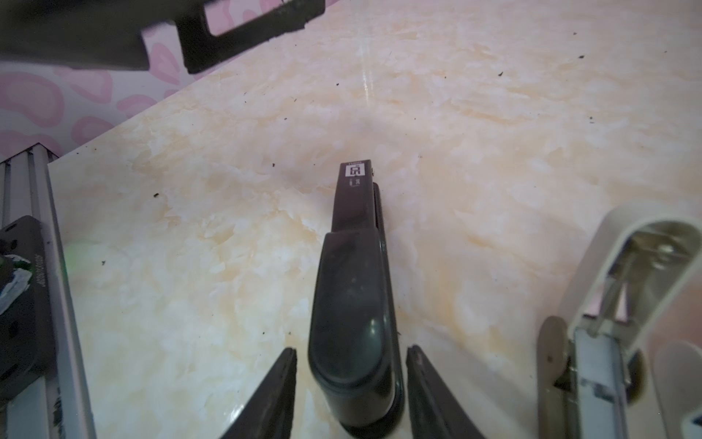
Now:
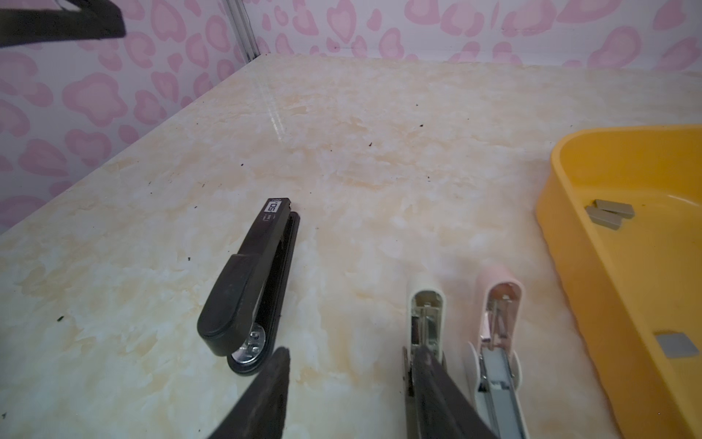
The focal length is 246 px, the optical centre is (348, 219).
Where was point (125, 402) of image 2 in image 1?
[198, 282]
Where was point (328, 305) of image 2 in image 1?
[428, 242]
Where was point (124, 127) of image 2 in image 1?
hidden
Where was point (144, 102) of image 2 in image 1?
hidden
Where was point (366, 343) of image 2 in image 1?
[480, 299]
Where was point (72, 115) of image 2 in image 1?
hidden
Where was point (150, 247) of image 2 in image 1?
[238, 148]
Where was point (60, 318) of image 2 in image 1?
[156, 195]
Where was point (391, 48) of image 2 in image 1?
out of view
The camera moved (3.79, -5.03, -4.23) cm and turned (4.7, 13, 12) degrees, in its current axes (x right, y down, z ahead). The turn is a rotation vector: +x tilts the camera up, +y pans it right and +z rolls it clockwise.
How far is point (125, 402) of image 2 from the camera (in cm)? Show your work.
Match in image 1: (198, 282)
Lens distortion: small, but non-square pixels can throw off triangulation
Depth ≈ 19.5 cm
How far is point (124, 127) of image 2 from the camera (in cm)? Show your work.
Match in image 1: hidden, so can't triangulate
Depth ≈ 50.4 cm
